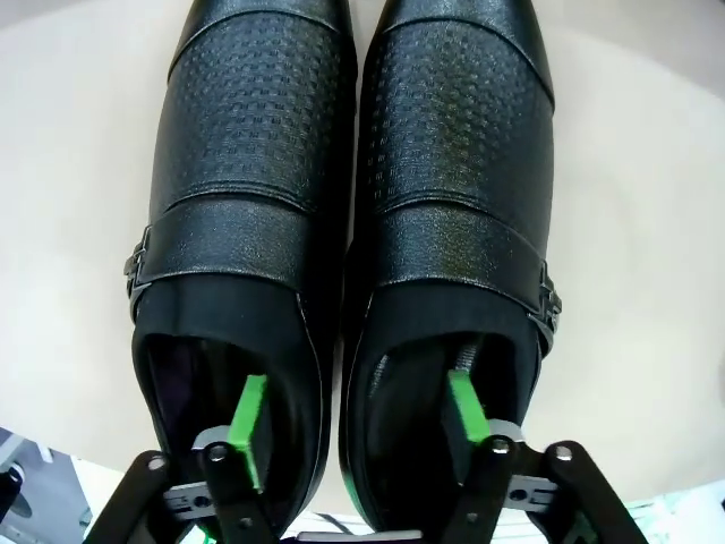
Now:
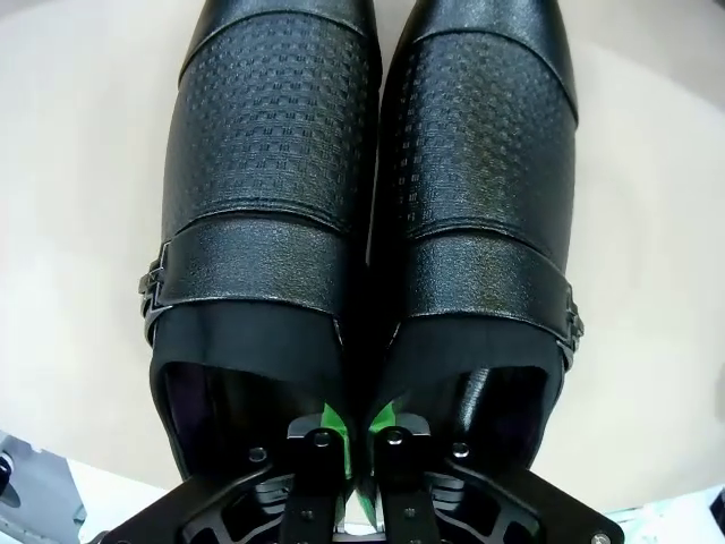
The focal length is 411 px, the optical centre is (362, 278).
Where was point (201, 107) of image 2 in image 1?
[184, 101]
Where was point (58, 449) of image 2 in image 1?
[61, 445]
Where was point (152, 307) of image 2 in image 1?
[134, 286]
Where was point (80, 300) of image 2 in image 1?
[81, 296]
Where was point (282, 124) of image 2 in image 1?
[254, 113]
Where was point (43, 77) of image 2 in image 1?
[44, 84]
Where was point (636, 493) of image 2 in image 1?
[640, 487]
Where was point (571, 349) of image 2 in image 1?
[547, 326]
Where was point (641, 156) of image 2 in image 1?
[625, 139]
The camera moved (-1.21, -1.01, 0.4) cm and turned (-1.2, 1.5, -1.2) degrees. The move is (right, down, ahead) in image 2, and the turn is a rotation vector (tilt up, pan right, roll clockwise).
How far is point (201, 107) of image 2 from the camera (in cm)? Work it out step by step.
In image 1: (184, 101)
Lens distortion: too large to triangulate
Depth by eye ≈ 12.1 cm
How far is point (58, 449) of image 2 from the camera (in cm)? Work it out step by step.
In image 1: (61, 445)
Lens distortion: too large to triangulate
Depth by eye ≈ 22.9 cm
